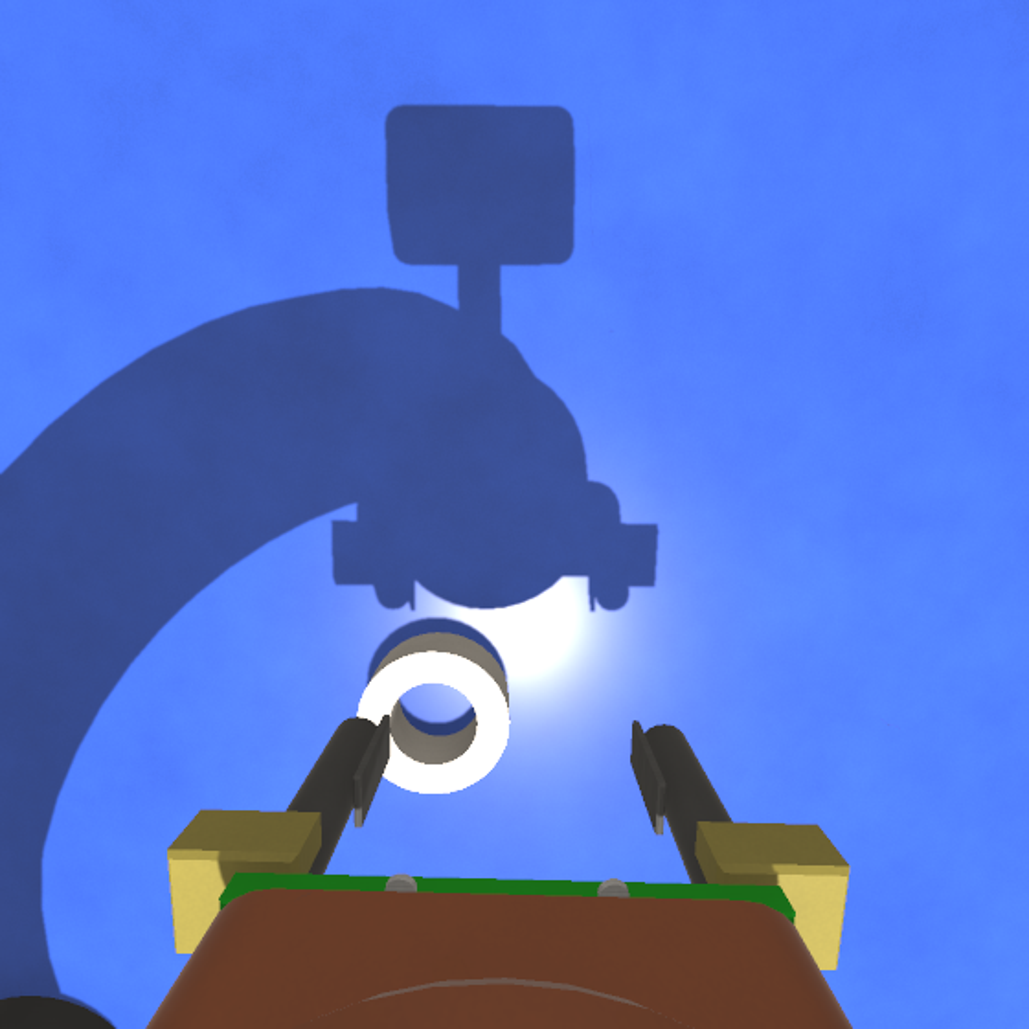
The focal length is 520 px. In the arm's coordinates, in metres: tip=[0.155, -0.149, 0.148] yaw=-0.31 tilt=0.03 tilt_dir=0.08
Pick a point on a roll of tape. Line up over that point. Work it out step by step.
Roll of tape: at (447, 752)
Where the gripper would land: (508, 647)
Gap right in the image ~ -0.023 m
Gap up in the image ~ -0.037 m
Image right, in the arm's axes = (cos(yaw), sin(yaw)) = (cos(-0.31), sin(-0.31)) = (0.952, -0.305)
Image up, in the arm's axes = (-sin(yaw), cos(yaw)) = (0.305, 0.952)
Move = gap right * image right + gap up * image up = -0.023 * (0.952, -0.305) + (-0.037) * (0.305, 0.952) = (-0.033, -0.028) m
Goal = tip + move = (0.155, -0.149) + (-0.033, -0.028) = (0.122, -0.177) m
Length of the move = sqrt((-0.033)**2 + (-0.028)**2) = 0.043 m
Lined up before the move (within 0.02 m)? 0.043 >= 0.02, so no
